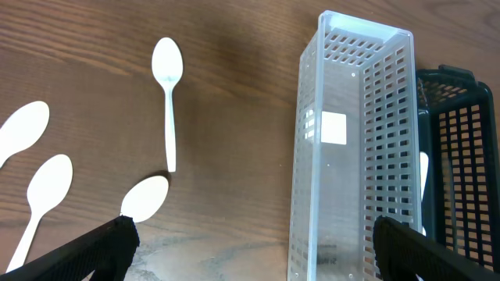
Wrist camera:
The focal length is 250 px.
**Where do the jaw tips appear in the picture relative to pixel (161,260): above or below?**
above

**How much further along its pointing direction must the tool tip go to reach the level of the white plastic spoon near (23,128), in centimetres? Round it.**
19 centimetres

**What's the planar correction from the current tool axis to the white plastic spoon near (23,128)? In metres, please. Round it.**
left 0.26 metres and down 0.04 metres

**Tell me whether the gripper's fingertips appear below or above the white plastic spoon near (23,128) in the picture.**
below

